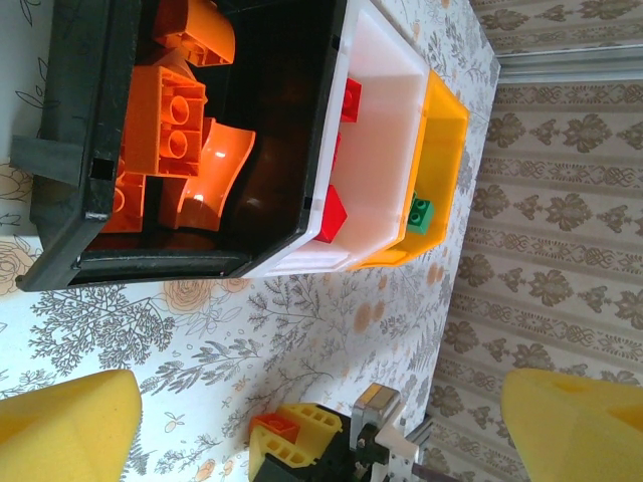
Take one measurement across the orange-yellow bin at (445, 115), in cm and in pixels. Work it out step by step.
Actual size ≈ 18.3 cm
Edge pixels: (395, 266), (458, 100)
Size in the image = √((458 - 395)² + (266 - 100)²) = 178 px
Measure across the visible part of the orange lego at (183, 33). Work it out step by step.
Actual size ≈ 4.1 cm
Edge pixels: (154, 33), (233, 33)
Size in the image = 233 - 154 = 79 px
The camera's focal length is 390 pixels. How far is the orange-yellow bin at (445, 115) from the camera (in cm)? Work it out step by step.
Distance from the camera = focal length × actual size / size in the image = 390 × 18.3 / 178 = 40.1 cm
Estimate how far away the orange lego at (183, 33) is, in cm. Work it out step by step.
Distance from the camera = focal length × actual size / size in the image = 390 × 4.1 / 79 = 20.2 cm
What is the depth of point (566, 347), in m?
0.688
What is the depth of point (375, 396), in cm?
29.6
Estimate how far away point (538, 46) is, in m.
0.677
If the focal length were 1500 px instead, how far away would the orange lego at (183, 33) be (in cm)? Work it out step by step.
Distance from the camera = focal length × actual size / size in the image = 1500 × 4.1 / 79 = 77.8 cm
